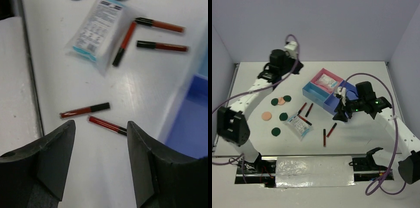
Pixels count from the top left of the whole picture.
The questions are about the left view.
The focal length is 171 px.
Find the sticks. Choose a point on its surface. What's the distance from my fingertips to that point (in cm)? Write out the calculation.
Where the fingertips would meet: at (100, 124), depth ≈ 14.9 cm
Sticks: at (85, 111), depth ≈ 33.9 cm
Ahead = object depth - fingertip depth = 33.9 - 14.9 = 19.0 cm
Right of the fingertips ≈ -3.8 cm
Down from the fingertips ≈ -0.2 cm
Straight-line distance = sqrt(ahead^2 + right^2 + down^2) = sqrt(19.0^2 + (-3.8)^2 + (-0.2)^2) = 19.4 cm
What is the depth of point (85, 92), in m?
0.353
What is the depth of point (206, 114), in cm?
31.0
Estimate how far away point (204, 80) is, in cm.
25.8
